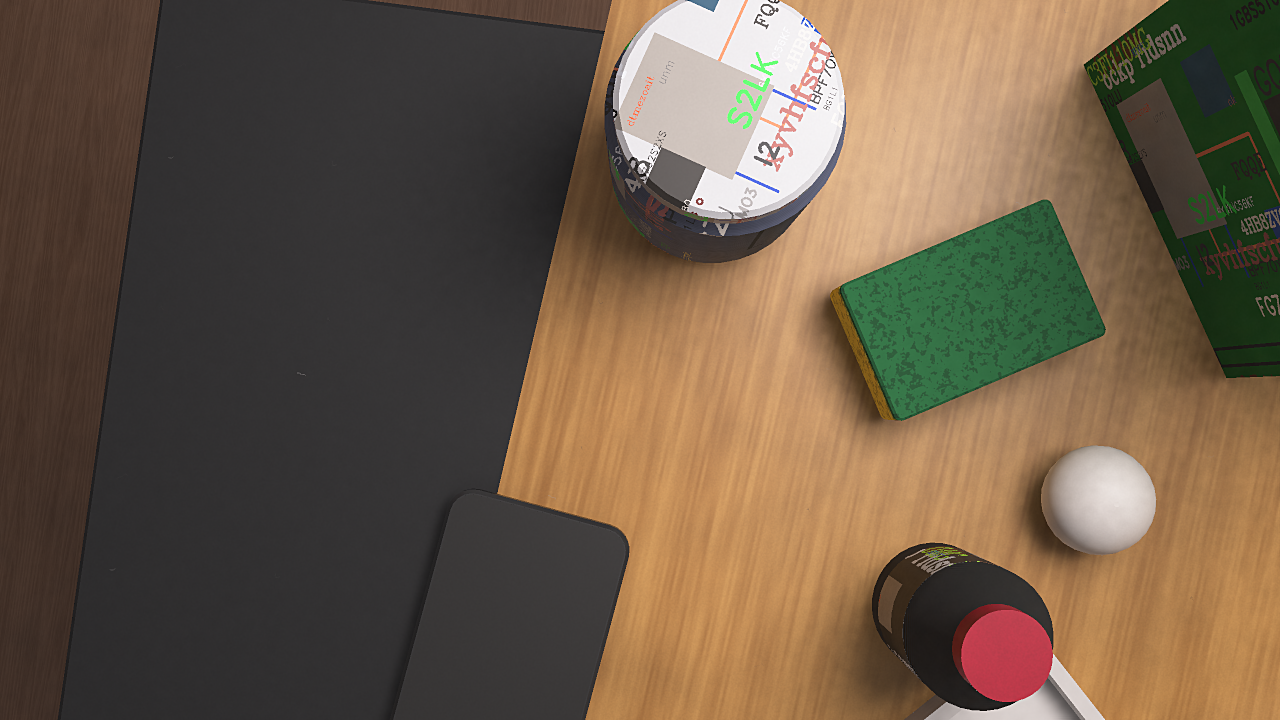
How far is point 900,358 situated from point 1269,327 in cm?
13.4

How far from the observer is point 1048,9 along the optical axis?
0.563 meters

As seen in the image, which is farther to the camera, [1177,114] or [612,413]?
[612,413]

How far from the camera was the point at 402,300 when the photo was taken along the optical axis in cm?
56.0

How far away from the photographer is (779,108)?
1.457 ft

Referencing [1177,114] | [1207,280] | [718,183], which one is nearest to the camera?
[718,183]

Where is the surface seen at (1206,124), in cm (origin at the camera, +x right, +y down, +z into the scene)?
(20.0, -8.3, 48.3)

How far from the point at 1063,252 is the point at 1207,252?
0.180ft

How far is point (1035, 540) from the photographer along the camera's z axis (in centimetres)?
55.6

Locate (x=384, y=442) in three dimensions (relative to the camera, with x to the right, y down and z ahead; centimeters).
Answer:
(-10.4, 3.4, 55.8)

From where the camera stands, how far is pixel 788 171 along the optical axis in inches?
17.46

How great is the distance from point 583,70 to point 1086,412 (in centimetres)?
24.9

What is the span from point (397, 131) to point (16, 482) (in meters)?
1.098

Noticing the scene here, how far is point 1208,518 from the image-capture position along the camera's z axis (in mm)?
557

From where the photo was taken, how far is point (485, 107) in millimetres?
562

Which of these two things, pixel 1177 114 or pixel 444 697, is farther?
pixel 444 697

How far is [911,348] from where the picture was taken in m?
0.526
